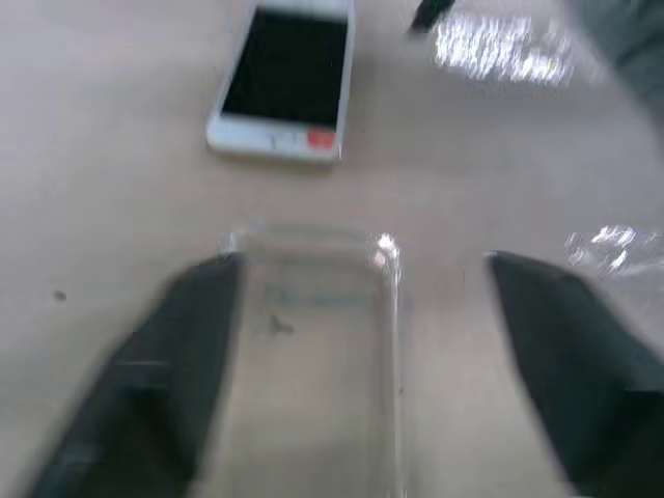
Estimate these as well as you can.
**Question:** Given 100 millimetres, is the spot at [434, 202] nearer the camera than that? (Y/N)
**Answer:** N.

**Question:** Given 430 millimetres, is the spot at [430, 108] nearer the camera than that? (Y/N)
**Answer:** Y.

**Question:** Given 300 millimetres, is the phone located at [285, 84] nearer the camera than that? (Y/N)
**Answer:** Y.

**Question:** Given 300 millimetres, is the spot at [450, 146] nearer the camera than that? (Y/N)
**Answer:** Y.

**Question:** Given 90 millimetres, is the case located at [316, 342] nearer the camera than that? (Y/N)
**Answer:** N.

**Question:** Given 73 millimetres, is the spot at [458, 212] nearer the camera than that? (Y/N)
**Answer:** N.

